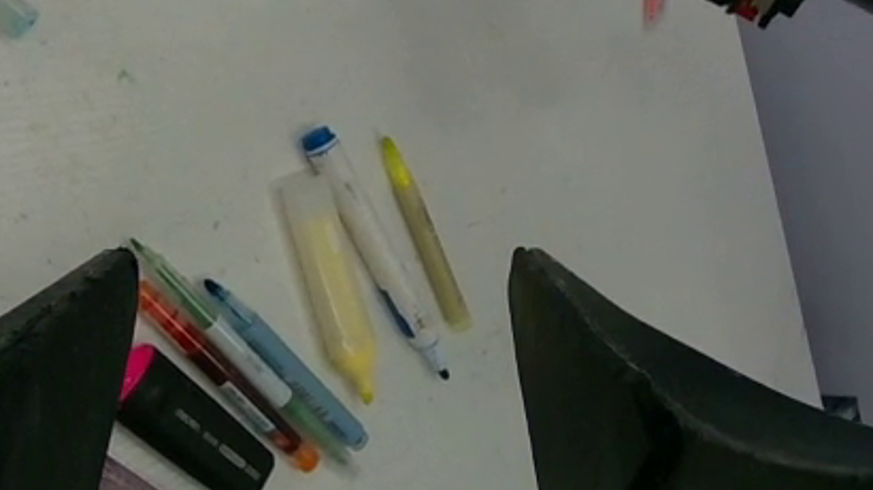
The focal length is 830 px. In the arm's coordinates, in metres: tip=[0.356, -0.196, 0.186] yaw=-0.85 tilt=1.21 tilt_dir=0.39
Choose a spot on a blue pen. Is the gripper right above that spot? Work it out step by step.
Blue pen: at (250, 324)
Going straight down, the gripper lands at: (6, 290)
Offset right in the image ≈ 0.093 m
Offset up in the image ≈ -0.010 m
Image right, in the arm's axes = (cos(yaw), sin(yaw)) = (cos(-0.85), sin(-0.85)) = (0.660, -0.751)
Image up, in the arm's axes = (-sin(yaw), cos(yaw)) = (0.751, 0.660)
Move = offset right × image right + offset up × image up = 0.093 × (0.660, -0.751) + (-0.010) × (0.751, 0.660) = (0.054, -0.076) m
Target = tip + move = (0.356, -0.196) + (0.054, -0.076) = (0.410, -0.272) m
Distance to move = √(0.054² + (-0.076)²) = 0.093 m
Lined up (within 0.02 m)? 0.093 ≥ 0.02, so no
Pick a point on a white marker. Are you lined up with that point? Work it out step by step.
White marker: at (320, 143)
Going straight down, the gripper lands at: (6, 290)
Offset right in the image ≈ 0.125 m
Offset up in the image ≈ 0.068 m
Image right, in the arm's axes = (cos(yaw), sin(yaw)) = (cos(-0.85), sin(-0.85)) = (0.660, -0.751)
Image up, in the arm's axes = (-sin(yaw), cos(yaw)) = (0.751, 0.660)
Move = offset right × image right + offset up × image up = 0.125 × (0.660, -0.751) + 0.068 × (0.751, 0.660) = (0.134, -0.049) m
Target = tip + move = (0.356, -0.196) + (0.134, -0.049) = (0.490, -0.245) m
Distance to move = √(0.134² + (-0.049)²) = 0.143 m
Lined up (within 0.02 m)? 0.143 ≥ 0.02, so no
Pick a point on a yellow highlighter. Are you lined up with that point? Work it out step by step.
Yellow highlighter: at (420, 224)
Going straight down, the gripper lands at: (6, 290)
Offset right in the image ≈ 0.191 m
Offset up in the image ≈ 0.039 m
Image right, in the arm's axes = (cos(yaw), sin(yaw)) = (cos(-0.85), sin(-0.85)) = (0.660, -0.751)
Image up, in the arm's axes = (-sin(yaw), cos(yaw)) = (0.751, 0.660)
Move = offset right × image right + offset up × image up = 0.191 × (0.660, -0.751) + 0.039 × (0.751, 0.660) = (0.155, -0.118) m
Target = tip + move = (0.356, -0.196) + (0.155, -0.118) = (0.511, -0.314) m
Distance to move = √(0.155² + (-0.118)²) = 0.195 m
Lined up (within 0.02 m)? 0.195 ≥ 0.02, so no
